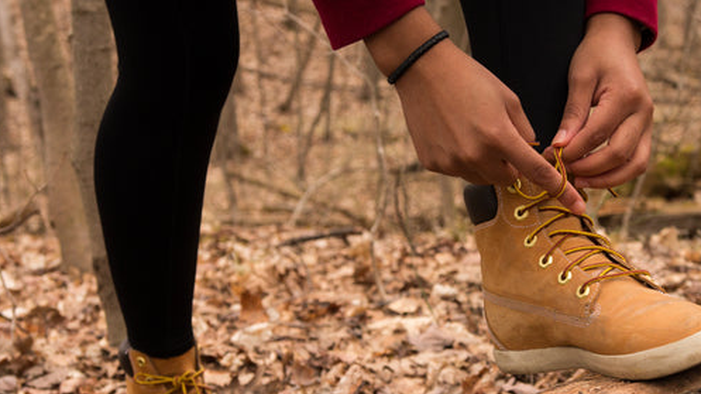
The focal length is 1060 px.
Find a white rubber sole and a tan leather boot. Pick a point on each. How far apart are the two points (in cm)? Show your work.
White rubber sole: at (626, 363), depth ~ 100.3 cm
Tan leather boot: at (581, 297), depth ~ 106.6 cm
Offset across the image ~ 6.9 cm
Depth offset = 106.6 - 100.3 = 6.3 cm
Total distance = sqrt(offset across the image**2 + depth offset**2) = sqrt(6.9**2 + 6.3**2) = 9.3 cm
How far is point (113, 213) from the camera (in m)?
1.18
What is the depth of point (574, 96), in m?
1.05
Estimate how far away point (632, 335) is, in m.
1.00
